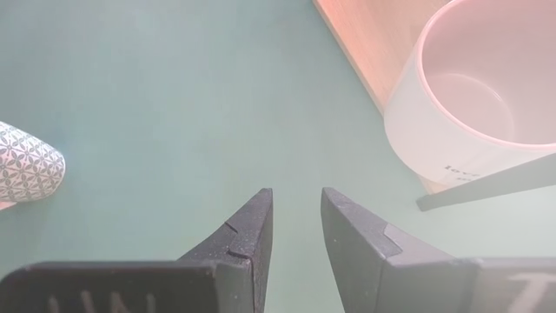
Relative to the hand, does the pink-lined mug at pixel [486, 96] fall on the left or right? Right.
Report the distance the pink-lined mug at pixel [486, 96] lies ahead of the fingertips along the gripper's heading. 4.8 inches.
